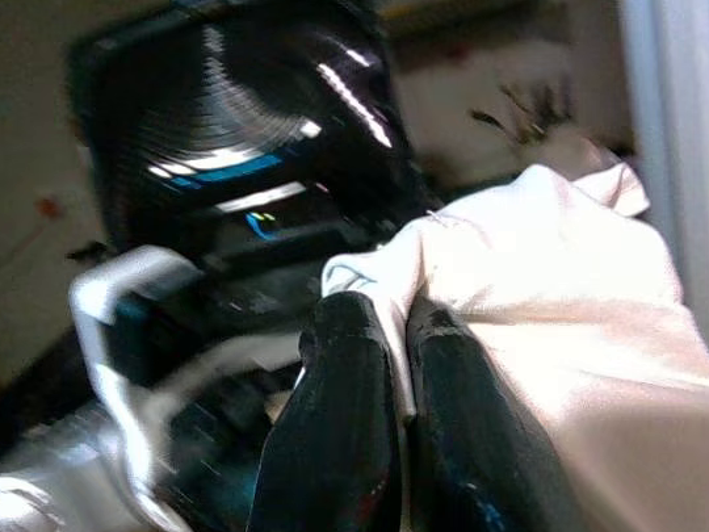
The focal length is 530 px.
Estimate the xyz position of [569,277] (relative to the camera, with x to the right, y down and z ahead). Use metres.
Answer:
(0.041, 0.002, 0.102)

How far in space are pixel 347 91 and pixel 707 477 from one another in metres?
0.699

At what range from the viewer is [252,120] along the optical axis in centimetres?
73.8

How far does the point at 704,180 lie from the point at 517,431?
0.327m

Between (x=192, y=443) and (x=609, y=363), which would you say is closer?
(x=609, y=363)

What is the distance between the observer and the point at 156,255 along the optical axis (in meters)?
0.214

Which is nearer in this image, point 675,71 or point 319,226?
point 675,71

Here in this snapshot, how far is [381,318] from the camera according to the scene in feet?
0.280

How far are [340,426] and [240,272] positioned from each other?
76.6 cm

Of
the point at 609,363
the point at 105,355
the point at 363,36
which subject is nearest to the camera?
the point at 609,363

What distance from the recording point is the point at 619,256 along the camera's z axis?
108mm

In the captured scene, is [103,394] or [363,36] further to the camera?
[363,36]

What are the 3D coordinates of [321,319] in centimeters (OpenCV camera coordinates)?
(-0.5, 0.8, 8.3)

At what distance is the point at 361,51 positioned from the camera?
0.725 m

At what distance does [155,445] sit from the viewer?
20.2 cm

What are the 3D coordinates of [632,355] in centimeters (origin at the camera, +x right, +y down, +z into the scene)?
(5.2, 1.7, 10.1)

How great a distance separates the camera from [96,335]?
19.1 centimetres

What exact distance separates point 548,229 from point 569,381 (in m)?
0.032

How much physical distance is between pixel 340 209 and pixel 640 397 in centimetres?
68.4

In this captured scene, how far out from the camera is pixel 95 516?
0.820ft

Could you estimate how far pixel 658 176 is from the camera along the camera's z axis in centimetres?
36.3

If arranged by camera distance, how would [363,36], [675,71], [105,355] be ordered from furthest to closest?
[363,36], [675,71], [105,355]

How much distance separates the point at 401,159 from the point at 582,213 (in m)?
0.646
